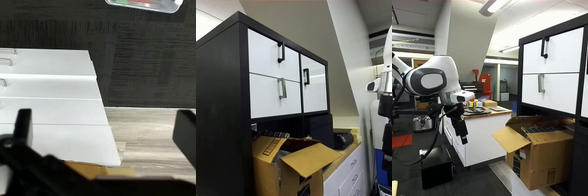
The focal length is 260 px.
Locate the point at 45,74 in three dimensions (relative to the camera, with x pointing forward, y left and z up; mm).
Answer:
(987, 201, 89)

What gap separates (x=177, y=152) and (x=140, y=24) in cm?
93.5

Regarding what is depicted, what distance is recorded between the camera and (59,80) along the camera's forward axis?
3.210ft

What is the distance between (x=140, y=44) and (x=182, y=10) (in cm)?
24.1

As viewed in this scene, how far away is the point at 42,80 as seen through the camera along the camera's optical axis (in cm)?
96.5

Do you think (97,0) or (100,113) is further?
(97,0)

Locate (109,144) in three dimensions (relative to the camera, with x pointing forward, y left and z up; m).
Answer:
(0.703, -0.027, -0.121)

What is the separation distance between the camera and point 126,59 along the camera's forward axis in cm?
144.1

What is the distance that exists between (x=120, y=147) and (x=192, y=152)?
1650 mm

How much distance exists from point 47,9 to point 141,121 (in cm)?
87.2

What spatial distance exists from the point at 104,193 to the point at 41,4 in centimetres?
126.2

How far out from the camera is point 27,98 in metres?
0.847

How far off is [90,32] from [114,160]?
83.2 centimetres

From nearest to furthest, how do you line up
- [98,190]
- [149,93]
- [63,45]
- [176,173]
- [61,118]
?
[98,190] → [61,118] → [63,45] → [149,93] → [176,173]

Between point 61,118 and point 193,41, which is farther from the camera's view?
point 193,41

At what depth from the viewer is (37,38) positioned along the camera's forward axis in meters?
1.304

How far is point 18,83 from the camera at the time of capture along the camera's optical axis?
3.049 feet

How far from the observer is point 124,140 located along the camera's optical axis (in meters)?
1.743

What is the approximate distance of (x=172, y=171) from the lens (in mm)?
1950

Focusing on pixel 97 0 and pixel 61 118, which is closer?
pixel 61 118

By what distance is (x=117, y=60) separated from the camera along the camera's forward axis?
1.438 m

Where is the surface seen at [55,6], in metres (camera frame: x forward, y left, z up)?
(1.232, 0.201, 0.438)

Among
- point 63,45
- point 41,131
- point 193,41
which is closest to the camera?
point 41,131
